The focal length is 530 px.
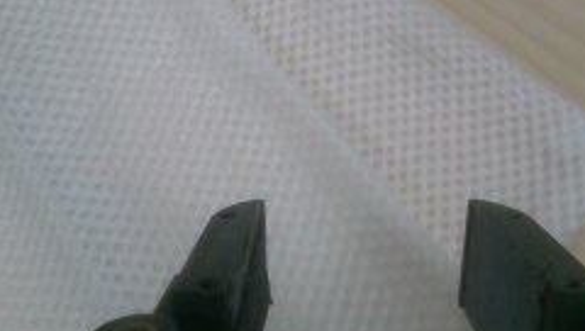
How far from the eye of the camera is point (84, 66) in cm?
17.2

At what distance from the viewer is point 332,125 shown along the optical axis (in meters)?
0.158

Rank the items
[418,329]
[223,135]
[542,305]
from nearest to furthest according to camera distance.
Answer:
[542,305] → [418,329] → [223,135]

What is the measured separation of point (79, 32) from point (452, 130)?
0.121 m

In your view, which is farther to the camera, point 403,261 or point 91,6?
point 91,6

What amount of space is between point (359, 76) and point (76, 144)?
0.287 feet

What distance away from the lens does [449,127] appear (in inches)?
6.16

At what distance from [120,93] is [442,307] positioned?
0.114m

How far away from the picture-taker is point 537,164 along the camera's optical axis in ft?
0.493

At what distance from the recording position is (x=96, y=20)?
176 millimetres

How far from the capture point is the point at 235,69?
166 mm

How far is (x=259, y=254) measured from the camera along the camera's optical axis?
0.310ft

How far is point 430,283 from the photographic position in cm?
13.8

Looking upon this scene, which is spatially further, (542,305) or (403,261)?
(403,261)

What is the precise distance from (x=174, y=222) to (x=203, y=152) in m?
0.023

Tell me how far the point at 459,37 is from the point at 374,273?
0.255 ft

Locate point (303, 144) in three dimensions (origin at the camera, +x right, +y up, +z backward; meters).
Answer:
(0.003, 0.006, -0.157)

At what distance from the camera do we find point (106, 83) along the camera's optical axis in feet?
0.556

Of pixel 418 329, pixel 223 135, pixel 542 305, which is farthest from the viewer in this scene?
pixel 223 135

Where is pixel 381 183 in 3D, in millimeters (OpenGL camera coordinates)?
(26, -5, -152)

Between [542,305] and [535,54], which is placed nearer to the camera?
[542,305]

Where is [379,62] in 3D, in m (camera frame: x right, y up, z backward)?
(0.027, 0.031, -0.164)
